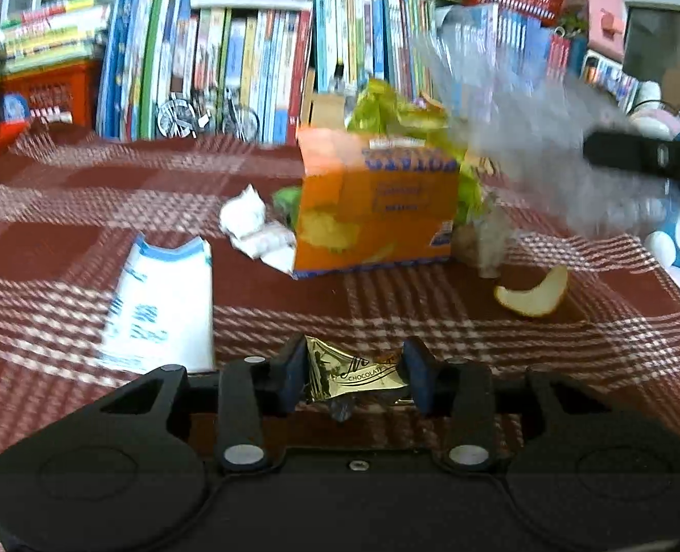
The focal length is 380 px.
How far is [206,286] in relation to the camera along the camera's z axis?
232mm

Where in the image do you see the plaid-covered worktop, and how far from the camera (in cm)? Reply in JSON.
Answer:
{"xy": [79, 245], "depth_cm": 25.1}

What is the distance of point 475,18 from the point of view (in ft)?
1.71

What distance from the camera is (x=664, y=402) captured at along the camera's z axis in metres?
0.19

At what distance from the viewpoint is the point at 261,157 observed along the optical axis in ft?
1.60

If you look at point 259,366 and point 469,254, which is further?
point 469,254

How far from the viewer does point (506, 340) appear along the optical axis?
0.24 metres

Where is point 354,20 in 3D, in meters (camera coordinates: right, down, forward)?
(0.019, -0.428, 0.542)

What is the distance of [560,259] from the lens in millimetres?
359

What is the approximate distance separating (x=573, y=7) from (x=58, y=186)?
94.3 centimetres

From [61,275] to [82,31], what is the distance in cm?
48.0

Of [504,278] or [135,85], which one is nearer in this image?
[504,278]

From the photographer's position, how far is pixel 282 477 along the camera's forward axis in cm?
5.6

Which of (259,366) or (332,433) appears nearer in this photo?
(259,366)

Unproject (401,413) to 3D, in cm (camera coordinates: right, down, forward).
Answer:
(3.0, 7.0, 18.4)

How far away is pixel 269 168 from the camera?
457mm

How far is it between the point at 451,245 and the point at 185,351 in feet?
0.71

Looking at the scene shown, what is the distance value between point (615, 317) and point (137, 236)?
412 mm

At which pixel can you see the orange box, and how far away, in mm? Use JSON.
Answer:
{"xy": [376, 204], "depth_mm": 246}
